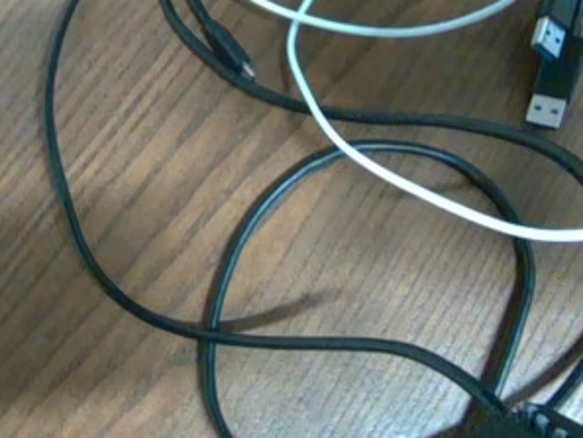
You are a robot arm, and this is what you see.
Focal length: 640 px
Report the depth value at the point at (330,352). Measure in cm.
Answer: 24.3 cm
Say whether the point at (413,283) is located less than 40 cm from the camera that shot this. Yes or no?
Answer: Yes
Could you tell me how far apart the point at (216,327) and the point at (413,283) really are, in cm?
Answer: 7.6 cm
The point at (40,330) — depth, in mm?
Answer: 238 mm
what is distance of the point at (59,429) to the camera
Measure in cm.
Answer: 23.0 cm
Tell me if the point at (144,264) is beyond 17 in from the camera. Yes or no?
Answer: No
